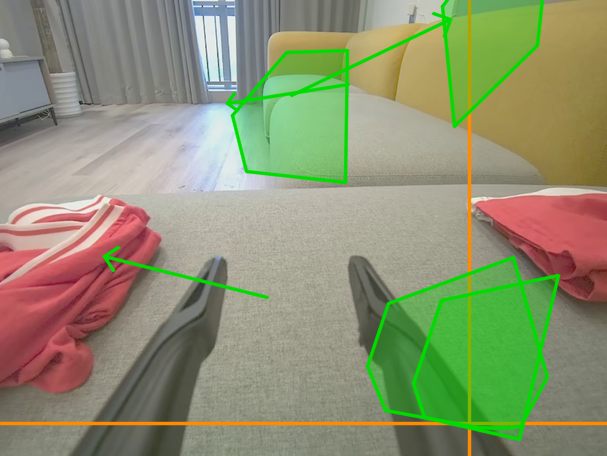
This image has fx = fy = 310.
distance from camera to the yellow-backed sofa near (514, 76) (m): 0.826
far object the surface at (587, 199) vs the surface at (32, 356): surface at (587, 199)
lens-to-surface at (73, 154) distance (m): 1.738
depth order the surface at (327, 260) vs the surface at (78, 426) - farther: surface at (327, 260)
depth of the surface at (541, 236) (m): 0.247
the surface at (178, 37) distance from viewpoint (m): 3.133
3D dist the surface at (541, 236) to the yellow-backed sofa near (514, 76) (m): 0.789
